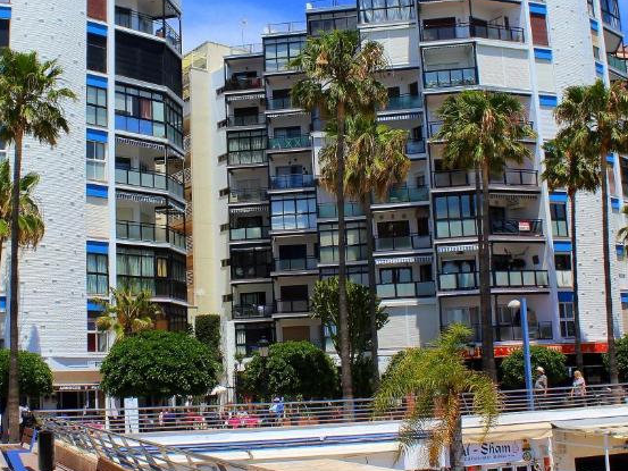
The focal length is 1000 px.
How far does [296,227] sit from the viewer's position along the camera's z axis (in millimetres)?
62225

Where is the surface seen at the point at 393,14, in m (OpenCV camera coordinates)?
(4.91, -13.69, 61.84)

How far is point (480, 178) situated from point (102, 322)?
2149 centimetres

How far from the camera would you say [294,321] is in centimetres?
6222

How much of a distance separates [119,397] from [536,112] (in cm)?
3066

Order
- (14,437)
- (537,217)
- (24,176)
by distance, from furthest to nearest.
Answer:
(537,217) → (24,176) → (14,437)

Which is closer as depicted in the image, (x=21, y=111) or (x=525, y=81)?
(x=21, y=111)

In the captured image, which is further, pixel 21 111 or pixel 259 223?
pixel 259 223

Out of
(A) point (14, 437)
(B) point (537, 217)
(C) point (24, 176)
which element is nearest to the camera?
(A) point (14, 437)

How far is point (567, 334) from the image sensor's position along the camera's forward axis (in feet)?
188

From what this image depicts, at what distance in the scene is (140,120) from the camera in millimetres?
56817

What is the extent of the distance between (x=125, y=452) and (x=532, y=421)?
67.1 feet

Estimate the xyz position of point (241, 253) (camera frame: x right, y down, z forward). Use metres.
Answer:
(-4.83, 1.20, 66.49)

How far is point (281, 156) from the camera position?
2562 inches

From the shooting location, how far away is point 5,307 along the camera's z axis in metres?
49.1

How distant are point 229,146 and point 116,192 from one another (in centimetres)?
1486

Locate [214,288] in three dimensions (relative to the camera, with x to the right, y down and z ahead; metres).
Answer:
(-7.03, 3.75, 70.50)

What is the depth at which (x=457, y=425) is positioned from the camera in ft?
89.9

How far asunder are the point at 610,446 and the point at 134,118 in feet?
112

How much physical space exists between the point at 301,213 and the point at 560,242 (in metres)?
15.4

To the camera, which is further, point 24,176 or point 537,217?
point 537,217

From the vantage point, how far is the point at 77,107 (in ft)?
175

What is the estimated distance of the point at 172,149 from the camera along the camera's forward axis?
5833cm
